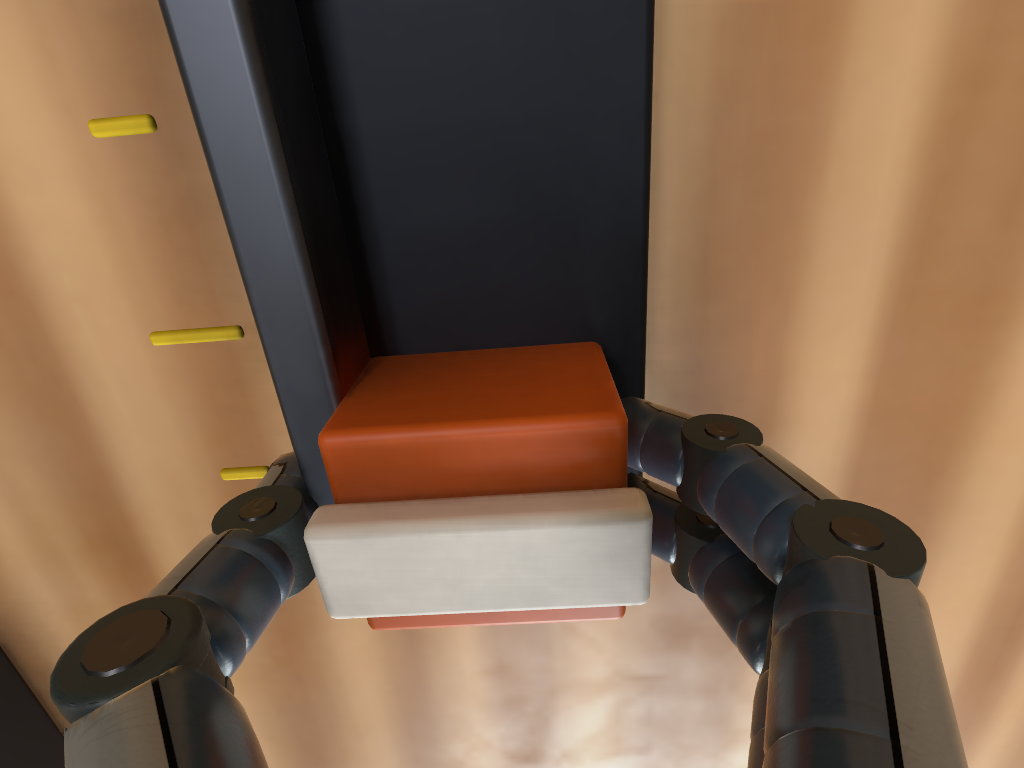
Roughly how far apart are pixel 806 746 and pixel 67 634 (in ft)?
0.796

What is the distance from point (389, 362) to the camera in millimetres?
110

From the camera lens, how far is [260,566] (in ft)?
0.283

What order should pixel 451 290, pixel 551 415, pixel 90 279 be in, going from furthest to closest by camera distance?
pixel 90 279 → pixel 451 290 → pixel 551 415

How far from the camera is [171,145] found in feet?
0.399

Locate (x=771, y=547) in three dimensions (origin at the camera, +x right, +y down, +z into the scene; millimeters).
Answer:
(36, 23, 74)

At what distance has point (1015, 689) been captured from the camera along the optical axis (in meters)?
0.195

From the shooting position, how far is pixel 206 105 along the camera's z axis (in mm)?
75

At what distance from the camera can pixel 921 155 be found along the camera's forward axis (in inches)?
4.72

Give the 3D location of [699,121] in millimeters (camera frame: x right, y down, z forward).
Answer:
(42, -58, 118)

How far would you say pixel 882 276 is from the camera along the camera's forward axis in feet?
0.432

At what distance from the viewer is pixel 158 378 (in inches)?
5.79

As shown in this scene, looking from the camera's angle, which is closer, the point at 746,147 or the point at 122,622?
the point at 122,622

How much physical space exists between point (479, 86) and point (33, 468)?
0.173 m

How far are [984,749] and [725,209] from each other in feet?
0.806

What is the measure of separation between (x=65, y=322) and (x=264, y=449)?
60 mm

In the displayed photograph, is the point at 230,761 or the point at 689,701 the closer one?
the point at 230,761

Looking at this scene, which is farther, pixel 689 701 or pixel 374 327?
pixel 689 701

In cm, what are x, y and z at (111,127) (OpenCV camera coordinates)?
(-7.1, -4.6, 9.5)

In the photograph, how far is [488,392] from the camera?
9.3cm

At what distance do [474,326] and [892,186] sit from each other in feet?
0.335

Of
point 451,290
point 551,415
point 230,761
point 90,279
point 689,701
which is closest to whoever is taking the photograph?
point 230,761

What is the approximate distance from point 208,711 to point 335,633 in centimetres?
13.9
